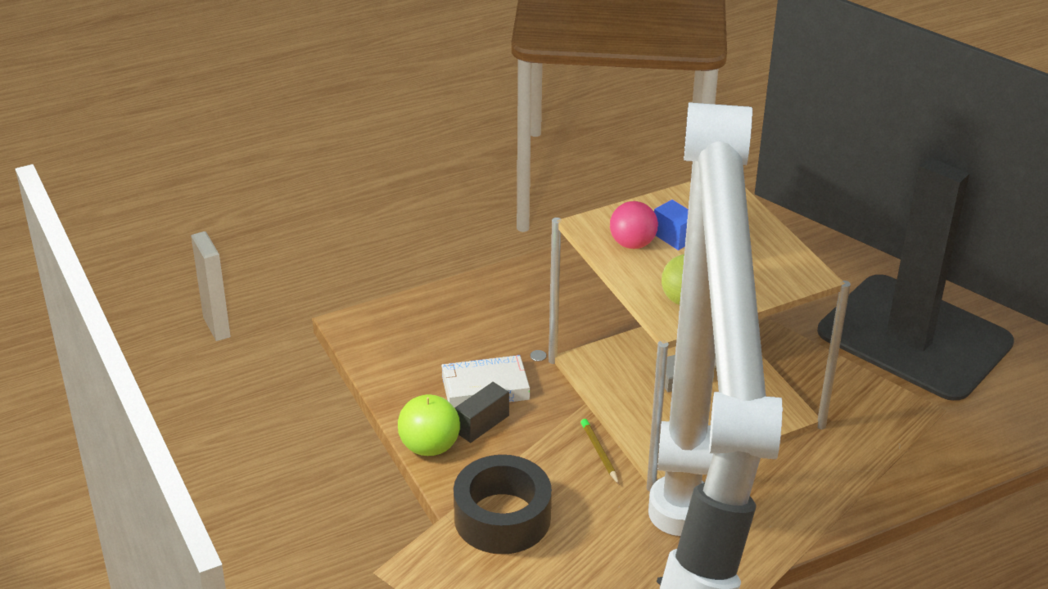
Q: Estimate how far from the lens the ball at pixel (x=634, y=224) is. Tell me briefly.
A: Looking through the camera, the ball at pixel (x=634, y=224) is about 1.89 m away.
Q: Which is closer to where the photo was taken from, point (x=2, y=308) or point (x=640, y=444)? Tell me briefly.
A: Looking at point (x=2, y=308) and point (x=640, y=444), what sits nearer the lens is point (x=640, y=444).
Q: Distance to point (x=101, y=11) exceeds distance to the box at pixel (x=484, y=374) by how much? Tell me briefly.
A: The range offset of point (x=101, y=11) beyond the box at pixel (x=484, y=374) is 2.26 m.
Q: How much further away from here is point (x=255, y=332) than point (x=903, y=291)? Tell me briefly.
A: The additional distance from the camera to point (x=255, y=332), beyond point (x=903, y=291), is 1.21 m.
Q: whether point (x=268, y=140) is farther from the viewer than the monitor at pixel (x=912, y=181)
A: Yes.
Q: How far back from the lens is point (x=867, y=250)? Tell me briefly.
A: Point (x=867, y=250) has a depth from the camera of 2.31 m.
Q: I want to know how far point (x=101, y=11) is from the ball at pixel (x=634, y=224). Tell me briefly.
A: The distance separating point (x=101, y=11) and the ball at pixel (x=634, y=224) is roughly 2.81 m.
